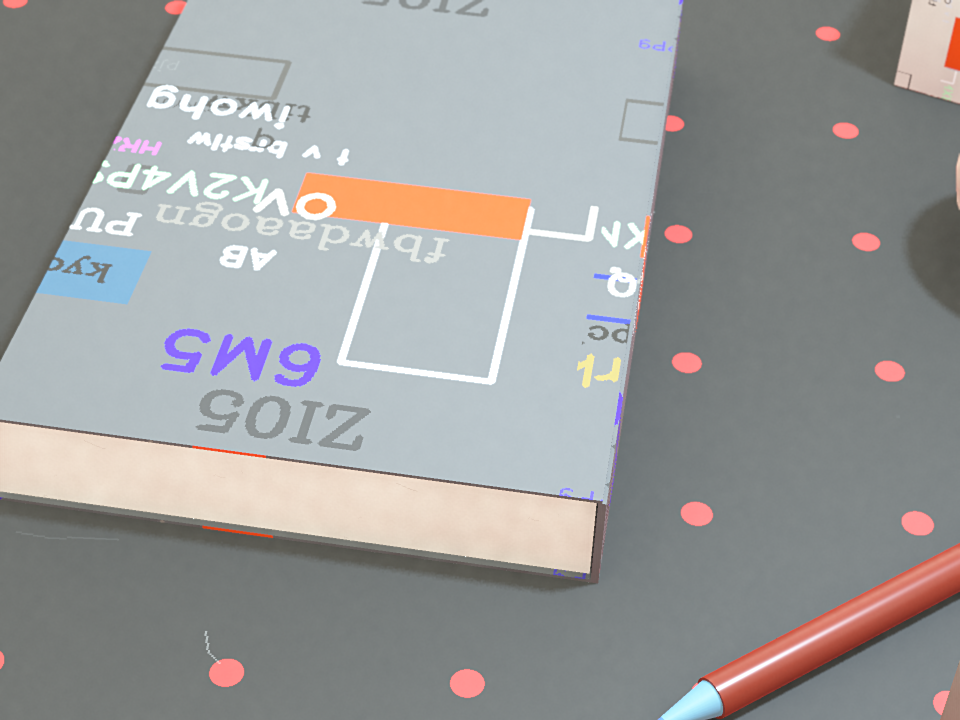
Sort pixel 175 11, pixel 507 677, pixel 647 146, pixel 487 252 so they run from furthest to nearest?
pixel 175 11, pixel 647 146, pixel 487 252, pixel 507 677

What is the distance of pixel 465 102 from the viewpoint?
0.557 metres

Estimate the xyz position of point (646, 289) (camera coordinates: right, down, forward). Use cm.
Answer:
(5.0, -2.1, 54.2)

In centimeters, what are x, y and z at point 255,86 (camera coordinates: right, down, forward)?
(-6.9, -8.4, 56.0)

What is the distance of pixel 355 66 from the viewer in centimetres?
56.9

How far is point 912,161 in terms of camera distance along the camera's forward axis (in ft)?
1.939

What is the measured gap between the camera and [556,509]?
1.463 feet

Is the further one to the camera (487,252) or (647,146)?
(647,146)

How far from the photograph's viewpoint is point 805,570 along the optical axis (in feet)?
1.522

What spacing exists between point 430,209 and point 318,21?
103 mm

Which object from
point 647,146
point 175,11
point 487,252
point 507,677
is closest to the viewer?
point 507,677

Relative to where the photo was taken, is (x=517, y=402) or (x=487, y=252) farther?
(x=487, y=252)

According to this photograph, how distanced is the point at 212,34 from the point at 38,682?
234 millimetres

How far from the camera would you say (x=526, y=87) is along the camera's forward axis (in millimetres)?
563

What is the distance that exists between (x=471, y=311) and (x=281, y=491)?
0.237ft

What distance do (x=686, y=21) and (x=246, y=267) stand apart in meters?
0.225

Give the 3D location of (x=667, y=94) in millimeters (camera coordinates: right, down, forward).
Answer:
(58, -82, 564)

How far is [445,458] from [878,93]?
0.251 meters

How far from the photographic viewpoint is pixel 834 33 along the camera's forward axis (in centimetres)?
64.5

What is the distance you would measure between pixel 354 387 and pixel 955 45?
258 mm

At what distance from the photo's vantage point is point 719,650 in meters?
0.445

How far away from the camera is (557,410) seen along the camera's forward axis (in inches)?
18.13
